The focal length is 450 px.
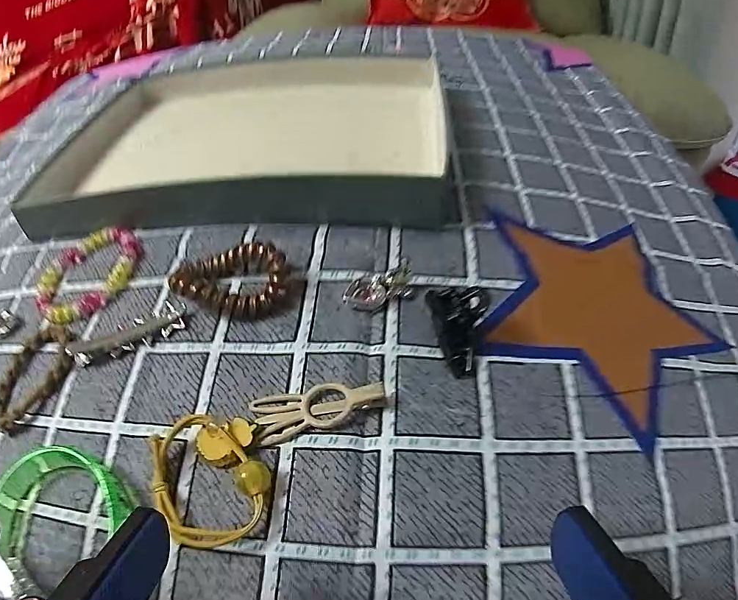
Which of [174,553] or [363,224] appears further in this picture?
[363,224]

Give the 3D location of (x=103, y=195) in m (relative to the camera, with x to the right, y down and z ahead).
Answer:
(-0.157, -0.070, 0.235)

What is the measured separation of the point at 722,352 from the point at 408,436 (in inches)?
7.43

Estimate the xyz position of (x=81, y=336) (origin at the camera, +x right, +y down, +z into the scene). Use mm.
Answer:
(-155, 13, 209)

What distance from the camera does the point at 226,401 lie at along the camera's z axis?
182 millimetres

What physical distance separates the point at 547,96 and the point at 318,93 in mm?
223

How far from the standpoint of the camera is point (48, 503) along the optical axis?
148 mm

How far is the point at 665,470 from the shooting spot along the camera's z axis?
155 mm

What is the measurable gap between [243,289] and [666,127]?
81.5cm

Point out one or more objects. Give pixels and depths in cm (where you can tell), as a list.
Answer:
- cream clip (319,408): 17.5 cm
- braided tan band (18,389)
- pink-yellow bead bracelet (124,253)
- brown coil hair tie (231,283)
- yellow cord bracelet (216,478)
- silver clip (128,338): 20.0 cm

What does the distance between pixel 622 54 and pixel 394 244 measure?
3.075 feet

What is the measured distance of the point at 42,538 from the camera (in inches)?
5.38

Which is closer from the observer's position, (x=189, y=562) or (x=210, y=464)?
(x=189, y=562)

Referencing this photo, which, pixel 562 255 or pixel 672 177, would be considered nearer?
pixel 562 255

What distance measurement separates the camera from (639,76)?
701 mm

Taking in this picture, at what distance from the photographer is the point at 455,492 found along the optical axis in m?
0.15

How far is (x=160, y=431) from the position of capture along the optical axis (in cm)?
17.2

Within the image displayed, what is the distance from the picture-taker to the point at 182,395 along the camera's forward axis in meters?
0.18
